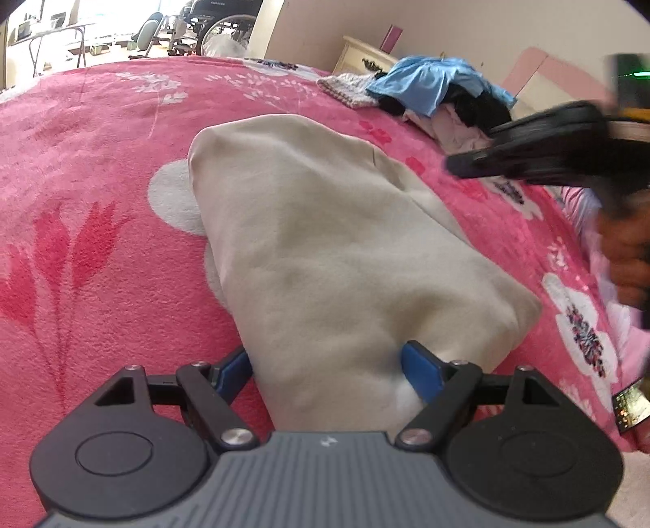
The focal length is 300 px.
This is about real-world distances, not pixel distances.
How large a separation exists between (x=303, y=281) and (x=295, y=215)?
40mm

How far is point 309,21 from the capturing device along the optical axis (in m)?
1.184

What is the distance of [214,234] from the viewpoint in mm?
169

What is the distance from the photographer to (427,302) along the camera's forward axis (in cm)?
16.2

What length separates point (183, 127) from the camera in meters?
0.294

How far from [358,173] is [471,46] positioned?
5.312 feet

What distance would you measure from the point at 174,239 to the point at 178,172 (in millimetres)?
87

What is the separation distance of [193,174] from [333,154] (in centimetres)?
11.0

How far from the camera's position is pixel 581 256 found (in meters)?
0.585

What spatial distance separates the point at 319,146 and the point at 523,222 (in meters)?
0.495

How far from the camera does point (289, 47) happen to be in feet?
4.218

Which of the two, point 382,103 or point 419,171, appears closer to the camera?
point 419,171

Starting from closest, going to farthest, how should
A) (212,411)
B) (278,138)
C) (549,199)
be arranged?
(212,411)
(278,138)
(549,199)

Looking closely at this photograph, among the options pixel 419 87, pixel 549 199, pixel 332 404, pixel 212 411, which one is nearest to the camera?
pixel 212 411

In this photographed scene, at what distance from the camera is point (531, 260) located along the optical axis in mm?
416

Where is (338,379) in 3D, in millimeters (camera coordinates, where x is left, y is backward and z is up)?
(-5, -132, -46)

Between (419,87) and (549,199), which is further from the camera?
(549,199)

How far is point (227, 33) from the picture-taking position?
4.450ft

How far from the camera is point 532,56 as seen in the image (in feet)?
2.821

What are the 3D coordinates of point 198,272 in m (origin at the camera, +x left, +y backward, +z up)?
(0.088, -0.192, 0.003)

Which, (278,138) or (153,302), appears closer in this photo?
(153,302)

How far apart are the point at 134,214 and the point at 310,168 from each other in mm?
143

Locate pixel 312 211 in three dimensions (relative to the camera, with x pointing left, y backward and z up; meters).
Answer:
(0.009, -0.173, 0.038)
